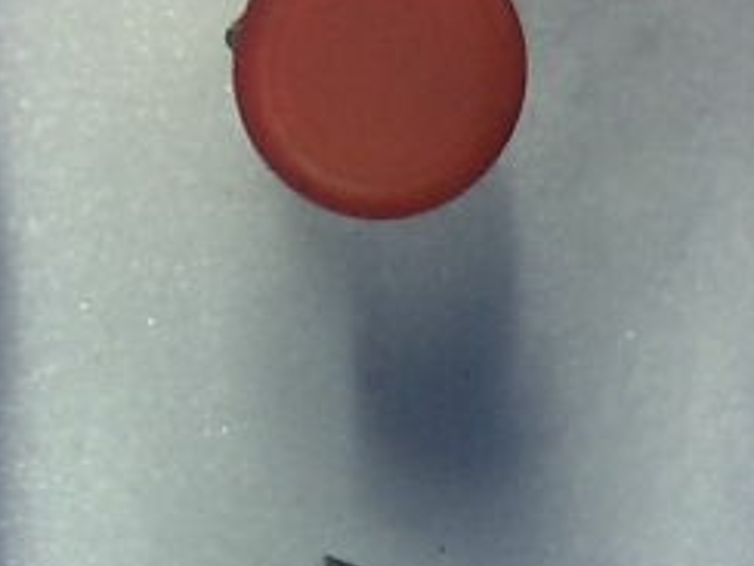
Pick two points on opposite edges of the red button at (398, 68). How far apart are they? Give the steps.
True size ≈ 3.8 cm
Endpoints: (236, 68), (523, 68)
Size in pixels = 523 - 236 = 287 px
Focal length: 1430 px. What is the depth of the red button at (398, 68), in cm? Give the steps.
Depth = focal length * true size / size in pixels = 1430 * 3.8 / 287 = 18.9 cm
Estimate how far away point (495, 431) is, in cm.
27.6
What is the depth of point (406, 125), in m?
0.19
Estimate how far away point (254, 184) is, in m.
0.26
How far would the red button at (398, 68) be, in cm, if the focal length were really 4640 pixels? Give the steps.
Depth = focal length * true size / size in pixels = 4640 * 3.8 / 287 = 61.4 cm
